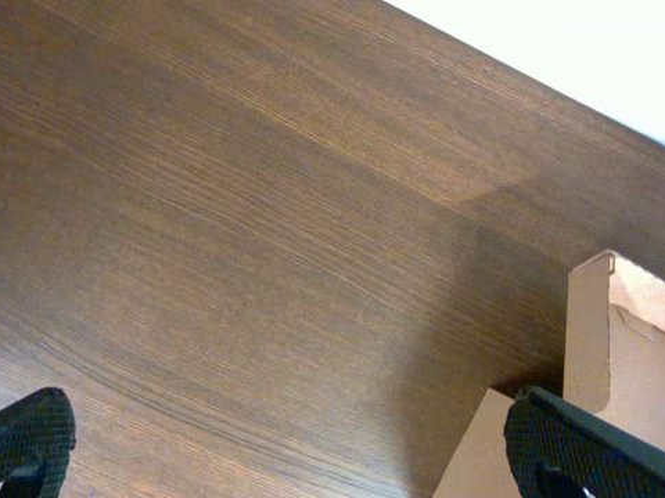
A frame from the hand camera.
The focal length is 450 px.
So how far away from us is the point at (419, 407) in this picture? 40.1 centimetres
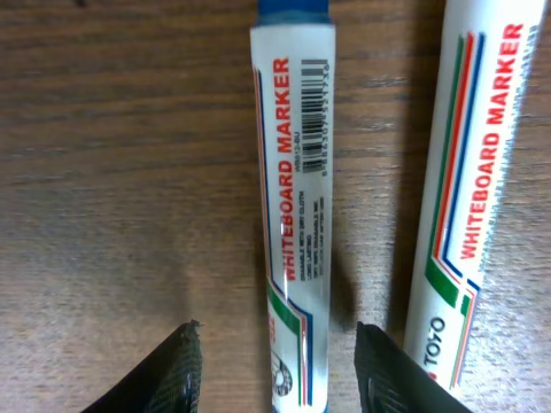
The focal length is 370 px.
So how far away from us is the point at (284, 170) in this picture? 7.3 centimetres
